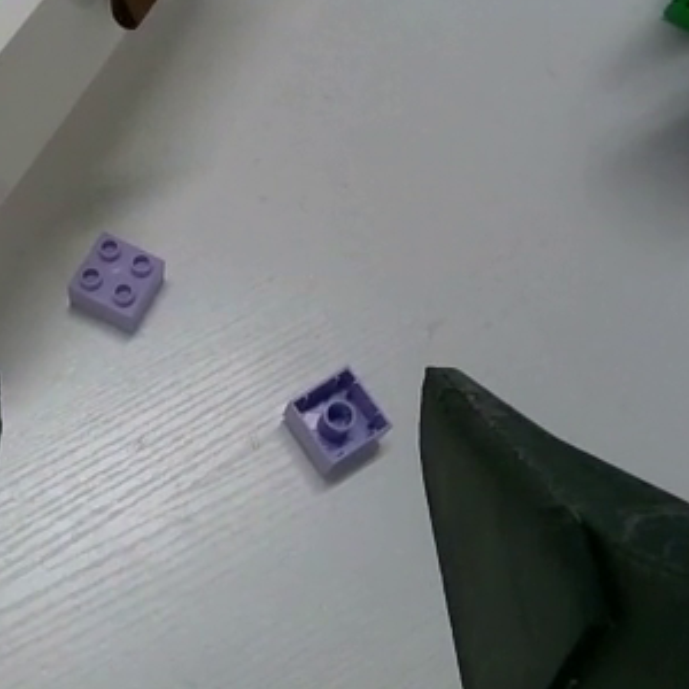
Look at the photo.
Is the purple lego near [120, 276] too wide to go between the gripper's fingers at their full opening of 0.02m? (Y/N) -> Y.
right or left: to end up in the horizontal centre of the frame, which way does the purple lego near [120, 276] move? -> Right.
